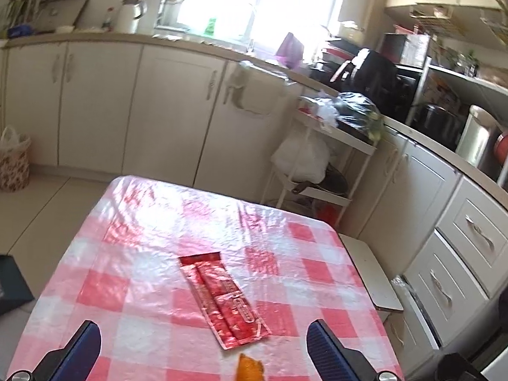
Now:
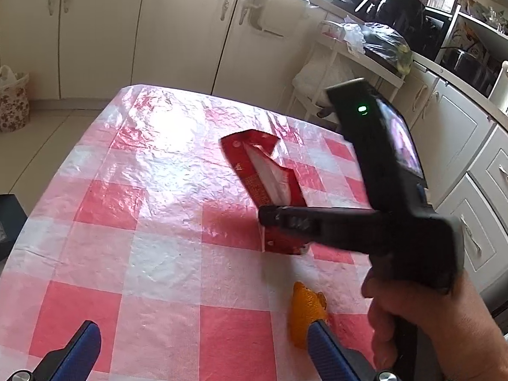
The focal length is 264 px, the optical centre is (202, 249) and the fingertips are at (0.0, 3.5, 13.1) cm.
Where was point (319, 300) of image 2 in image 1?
[258, 366]
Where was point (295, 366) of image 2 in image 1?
out of view
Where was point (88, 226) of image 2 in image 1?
[87, 307]
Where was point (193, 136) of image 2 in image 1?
[171, 232]
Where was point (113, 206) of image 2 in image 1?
[105, 292]
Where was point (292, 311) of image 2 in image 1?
[237, 374]
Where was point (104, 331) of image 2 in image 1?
out of view
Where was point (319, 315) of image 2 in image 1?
[256, 377]
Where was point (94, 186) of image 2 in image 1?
[91, 275]
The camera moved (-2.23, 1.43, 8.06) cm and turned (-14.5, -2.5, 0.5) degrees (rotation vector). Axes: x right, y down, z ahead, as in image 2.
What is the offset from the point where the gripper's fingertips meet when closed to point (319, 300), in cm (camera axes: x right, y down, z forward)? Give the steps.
Same point in image 1: (258, 366)
Lens distortion: too large to triangulate
Estimated depth ≈ 18.6 cm
Right of the camera ≈ 9.0 cm
Down from the camera ≈ 3.9 cm
From the fingertips = (right, down, depth) − fingertips = (9.0, 3.9, 18.6) − (0.0, 3.5, 13.1) = (9.0, 0.4, 5.5) cm
If I closed now, would that point be between the fingertips? no
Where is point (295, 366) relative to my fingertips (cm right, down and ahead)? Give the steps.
Same point in image 1: out of view, so can't triangulate
Estimated depth ≈ 17.2 cm
Right of the camera ≈ 6.9 cm
Down from the camera ≈ 8.6 cm
From the fingertips = (right, down, depth) − fingertips = (6.9, 8.6, 17.2) − (0.0, 3.5, 13.1) = (6.9, 5.1, 4.1) cm
If I closed now, would that point be between the fingertips? no
